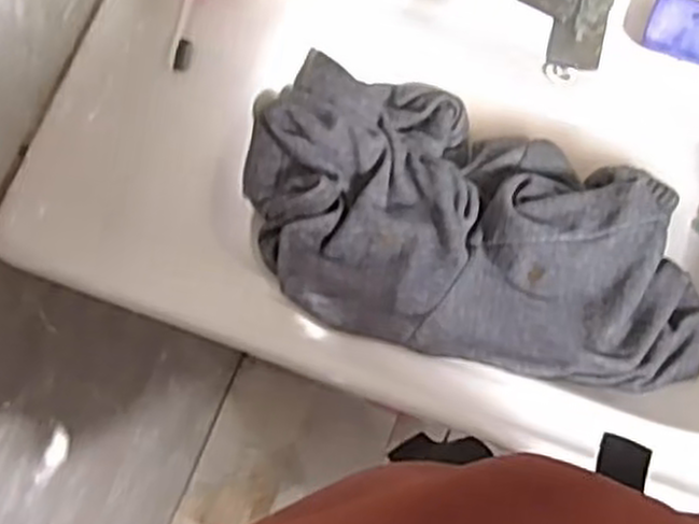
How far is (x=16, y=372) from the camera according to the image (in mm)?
883

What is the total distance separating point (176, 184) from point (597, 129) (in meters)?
0.406

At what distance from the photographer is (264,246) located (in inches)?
30.87

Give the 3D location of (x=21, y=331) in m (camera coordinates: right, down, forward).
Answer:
(-0.306, 0.066, 0.860)

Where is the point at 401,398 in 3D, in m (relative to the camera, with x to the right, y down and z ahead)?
(0.042, 0.109, 0.682)

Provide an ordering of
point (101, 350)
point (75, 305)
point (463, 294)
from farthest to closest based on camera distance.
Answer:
point (101, 350), point (75, 305), point (463, 294)

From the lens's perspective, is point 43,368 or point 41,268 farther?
point 43,368

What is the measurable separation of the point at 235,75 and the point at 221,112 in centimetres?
3.8

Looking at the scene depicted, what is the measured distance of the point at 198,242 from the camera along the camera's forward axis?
0.764 m

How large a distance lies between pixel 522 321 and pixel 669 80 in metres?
0.279

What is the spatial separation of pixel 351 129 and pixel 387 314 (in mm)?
179

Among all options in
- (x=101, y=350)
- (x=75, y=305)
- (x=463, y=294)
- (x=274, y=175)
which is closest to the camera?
(x=463, y=294)

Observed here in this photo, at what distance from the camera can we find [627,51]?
787 millimetres

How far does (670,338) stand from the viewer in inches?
28.54

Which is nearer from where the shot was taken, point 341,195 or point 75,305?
point 341,195

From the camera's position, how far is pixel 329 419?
58.26 inches

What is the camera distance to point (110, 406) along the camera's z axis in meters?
1.098

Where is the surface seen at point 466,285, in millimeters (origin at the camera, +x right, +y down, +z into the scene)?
(102, 20, 728)

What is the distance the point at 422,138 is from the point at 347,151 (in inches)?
3.50

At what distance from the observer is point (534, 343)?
0.707 m

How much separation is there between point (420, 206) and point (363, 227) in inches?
2.22

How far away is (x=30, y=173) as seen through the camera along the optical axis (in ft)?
2.512

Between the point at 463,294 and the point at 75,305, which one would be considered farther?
the point at 75,305
